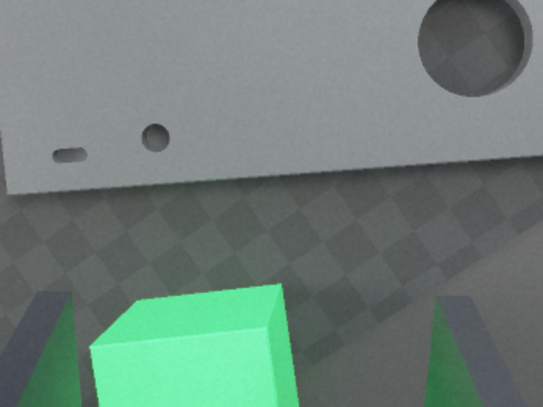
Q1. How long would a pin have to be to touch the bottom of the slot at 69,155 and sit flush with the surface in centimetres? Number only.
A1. 0.4

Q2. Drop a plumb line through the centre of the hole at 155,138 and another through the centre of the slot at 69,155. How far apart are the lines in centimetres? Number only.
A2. 2.7

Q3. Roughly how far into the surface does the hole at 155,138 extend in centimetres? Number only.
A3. 0.6

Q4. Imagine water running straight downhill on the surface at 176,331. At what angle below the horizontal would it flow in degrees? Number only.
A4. 89

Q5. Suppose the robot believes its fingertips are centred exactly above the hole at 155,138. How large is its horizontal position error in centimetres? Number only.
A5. 5.0

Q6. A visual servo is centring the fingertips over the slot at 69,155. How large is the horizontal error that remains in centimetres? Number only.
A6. 7.1

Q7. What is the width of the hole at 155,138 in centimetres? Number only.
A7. 0.8

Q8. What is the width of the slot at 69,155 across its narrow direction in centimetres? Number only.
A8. 0.4

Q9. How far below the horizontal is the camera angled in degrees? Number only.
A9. 81

